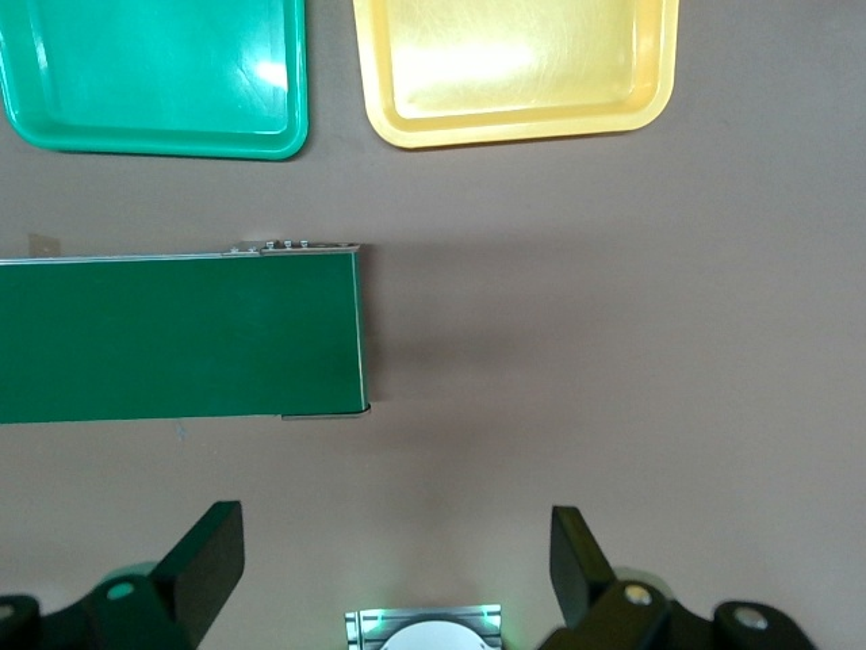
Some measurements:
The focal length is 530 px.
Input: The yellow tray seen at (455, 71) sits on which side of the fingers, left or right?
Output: For the yellow tray seen at (455, 71), it's right.
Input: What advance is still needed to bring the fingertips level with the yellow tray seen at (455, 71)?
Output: Around 326 millimetres to go.
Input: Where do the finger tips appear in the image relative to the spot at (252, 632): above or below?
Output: The finger tips appear above the spot at (252, 632) in the image.
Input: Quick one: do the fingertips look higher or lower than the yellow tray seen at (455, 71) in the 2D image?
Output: In the 2D image, the fingertips appear lower than the yellow tray seen at (455, 71).
